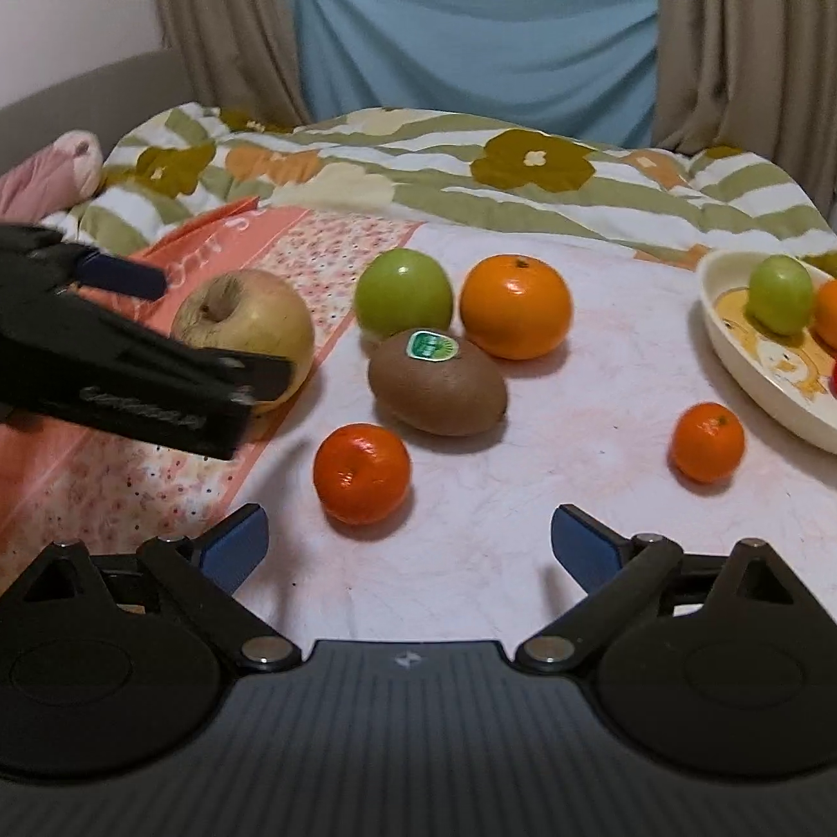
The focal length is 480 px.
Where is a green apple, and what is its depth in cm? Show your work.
Location: (404, 289)
Edges: (354, 298), (450, 284)
Apparent size = √((450 − 354)² + (298 − 284)²) = 97 px
True size ≈ 5.0 cm
Depth = focal length × true size ÷ apparent size = 480 × 5.0 ÷ 97 = 24.7 cm
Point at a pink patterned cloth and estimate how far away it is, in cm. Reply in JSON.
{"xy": [61, 176], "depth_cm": 71.9}
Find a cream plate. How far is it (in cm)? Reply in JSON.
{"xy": [783, 367], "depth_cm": 23.1}
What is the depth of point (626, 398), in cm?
23.1
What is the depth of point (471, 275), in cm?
24.4
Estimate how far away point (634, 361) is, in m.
0.25
